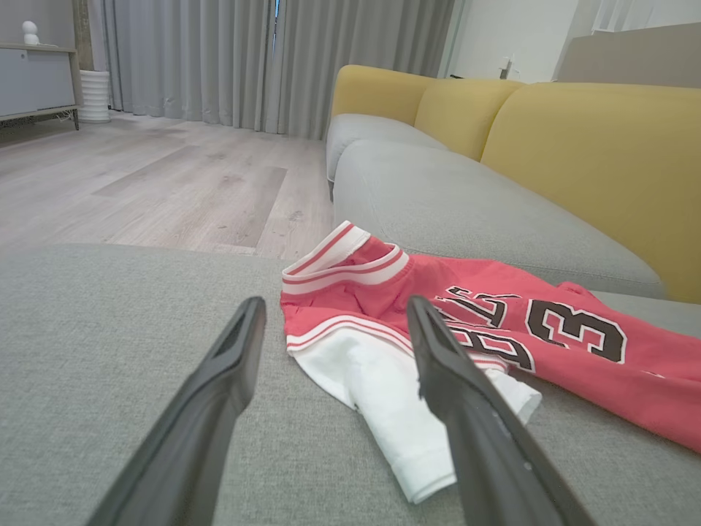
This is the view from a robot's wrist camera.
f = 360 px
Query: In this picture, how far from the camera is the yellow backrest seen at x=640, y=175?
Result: 80.6 centimetres.
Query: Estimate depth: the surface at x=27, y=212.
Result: Looks like 116.6 centimetres.
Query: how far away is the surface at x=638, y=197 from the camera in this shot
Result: 80.1 centimetres, roughly.
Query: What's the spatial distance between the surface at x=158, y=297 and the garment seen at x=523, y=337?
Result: 28.2 centimetres
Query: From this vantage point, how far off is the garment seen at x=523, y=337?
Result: 25.6 centimetres or so.
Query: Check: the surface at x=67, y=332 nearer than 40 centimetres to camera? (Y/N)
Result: Y
